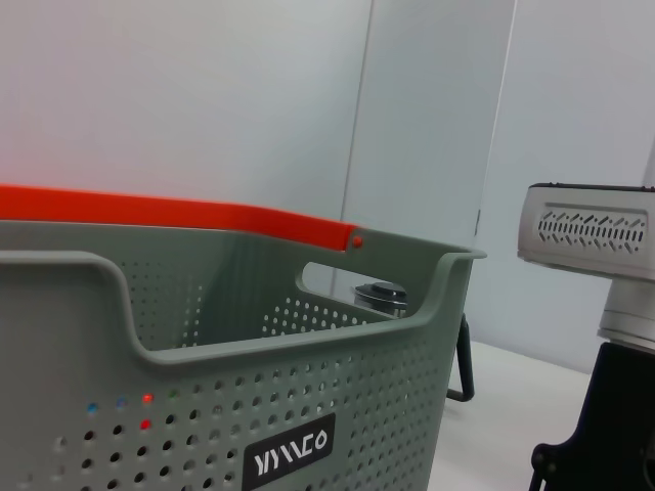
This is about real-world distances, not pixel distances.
point (176, 372)–point (499, 239) distance: 0.812 metres
point (494, 363) camera depth: 0.872 metres
depth to point (114, 212): 0.473 metres
